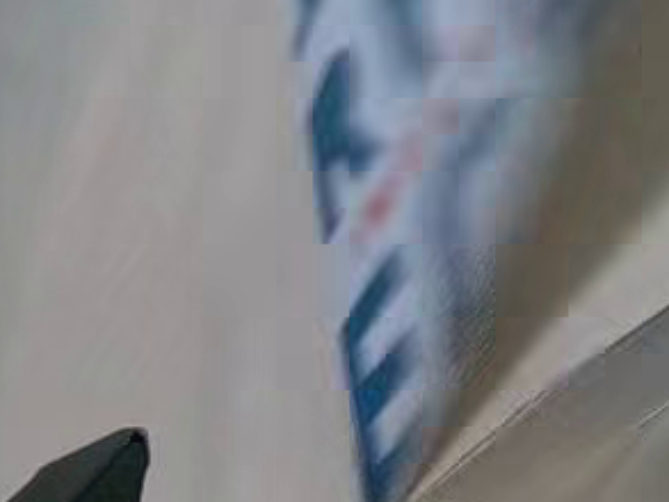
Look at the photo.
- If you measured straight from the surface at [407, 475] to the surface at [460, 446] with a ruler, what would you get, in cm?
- 0.9 cm
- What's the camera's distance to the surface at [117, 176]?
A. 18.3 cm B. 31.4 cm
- B
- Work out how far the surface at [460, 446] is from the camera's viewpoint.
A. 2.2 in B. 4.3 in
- B
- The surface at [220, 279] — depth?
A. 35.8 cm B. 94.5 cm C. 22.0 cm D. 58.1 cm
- C
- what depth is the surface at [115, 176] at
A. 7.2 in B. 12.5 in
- B
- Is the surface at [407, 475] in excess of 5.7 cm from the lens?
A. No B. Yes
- B
